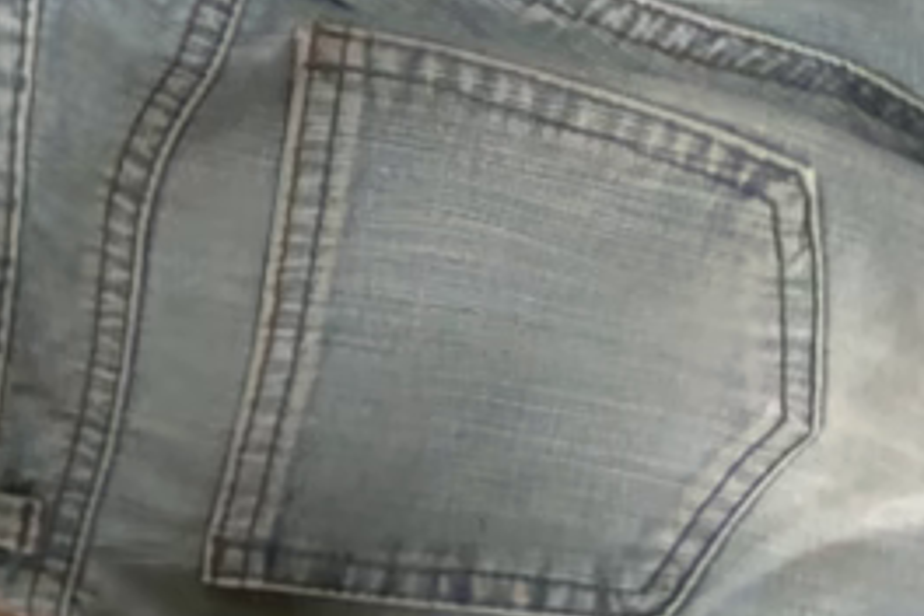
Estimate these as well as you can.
Based on this photo, what's the distance between the stitched back pocket @ <526, 411> and the denim @ <596, 309>? Answer in a sentence.

The direct distance between the stitched back pocket @ <526, 411> and the denim @ <596, 309> works out to 1.1in.

Depth of the denim from the viewer? Tell me briefly.

From the lens, the denim is about 10.3in away.

How about the stitched back pocket, does it exceed 4in across? Yes or no?

yes

Distance of the stitched back pocket from the lens? Answer in a sentence.

The distance from the camera to the stitched back pocket comes out to 10.5in.

